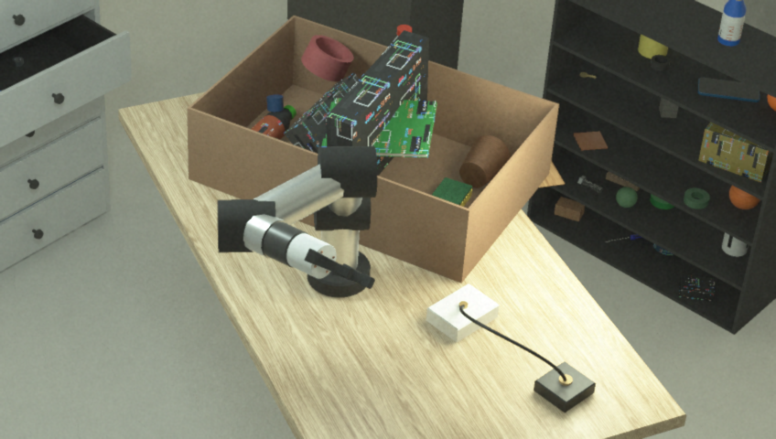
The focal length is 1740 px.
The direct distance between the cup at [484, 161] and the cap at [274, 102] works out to 0.45 m.
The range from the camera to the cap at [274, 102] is 3.51 m.
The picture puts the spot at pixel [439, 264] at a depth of 3.22 m.
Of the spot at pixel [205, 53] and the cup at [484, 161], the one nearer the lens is the cup at [484, 161].
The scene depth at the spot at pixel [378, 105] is 3.27 m.
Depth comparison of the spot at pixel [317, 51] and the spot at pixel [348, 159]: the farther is the spot at pixel [317, 51].
